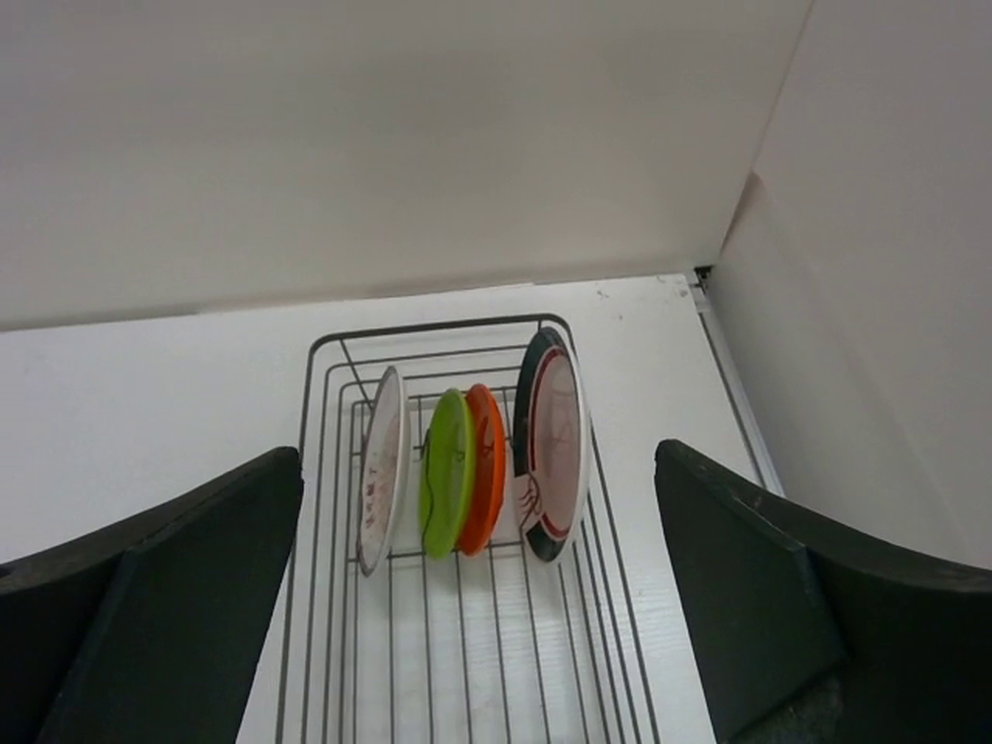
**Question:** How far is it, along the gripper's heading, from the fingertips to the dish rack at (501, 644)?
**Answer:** approx. 3.1in

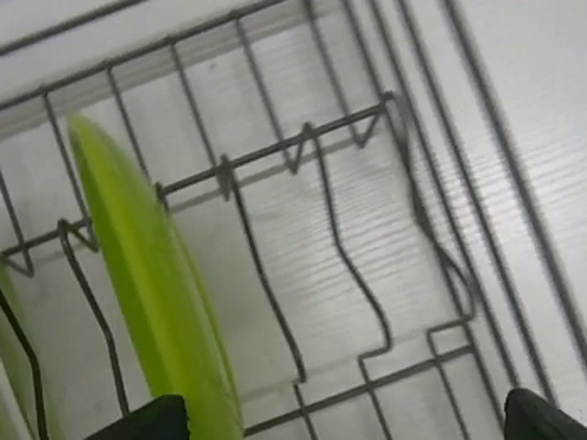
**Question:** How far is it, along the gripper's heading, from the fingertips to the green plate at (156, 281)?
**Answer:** approx. 1.4in

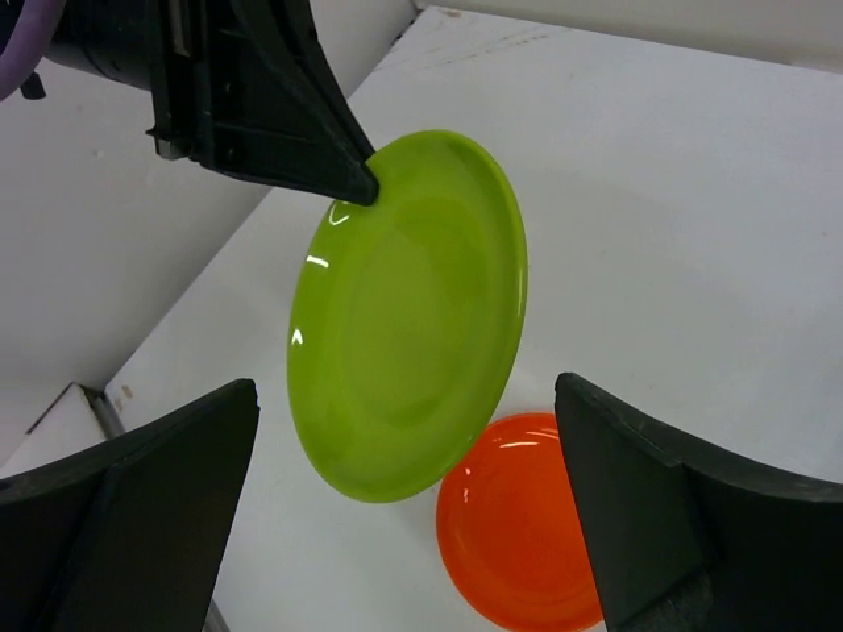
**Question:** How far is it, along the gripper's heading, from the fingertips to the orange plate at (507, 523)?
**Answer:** approx. 2.0in

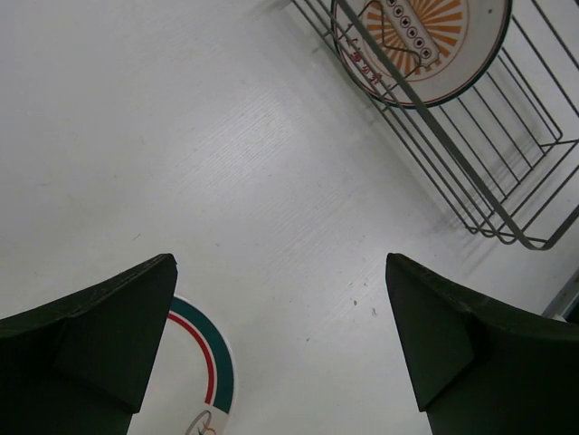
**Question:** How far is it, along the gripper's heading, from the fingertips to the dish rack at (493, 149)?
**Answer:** approx. 11.5in

